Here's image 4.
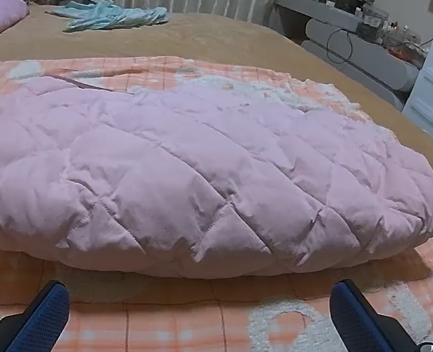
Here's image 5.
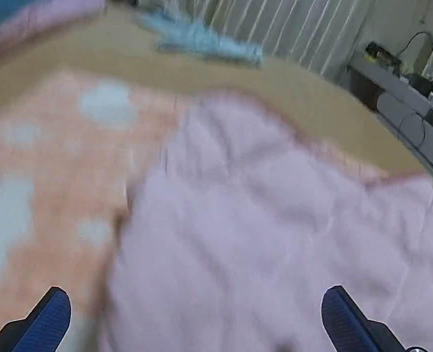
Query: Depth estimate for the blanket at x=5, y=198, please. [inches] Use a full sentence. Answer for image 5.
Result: In camera coordinates, the blanket at x=5, y=198 has a depth of 10.0 inches.
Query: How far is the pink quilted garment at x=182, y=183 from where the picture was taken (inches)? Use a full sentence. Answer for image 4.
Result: Measured from the camera, the pink quilted garment at x=182, y=183 is 9.9 inches away.
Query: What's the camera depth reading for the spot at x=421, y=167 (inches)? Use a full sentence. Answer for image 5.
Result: The distance from the camera to the spot at x=421, y=167 is 40.2 inches.
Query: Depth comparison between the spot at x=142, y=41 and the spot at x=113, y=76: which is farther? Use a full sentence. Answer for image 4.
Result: Of the spot at x=142, y=41 and the spot at x=113, y=76, the more remote from the camera is the spot at x=142, y=41.
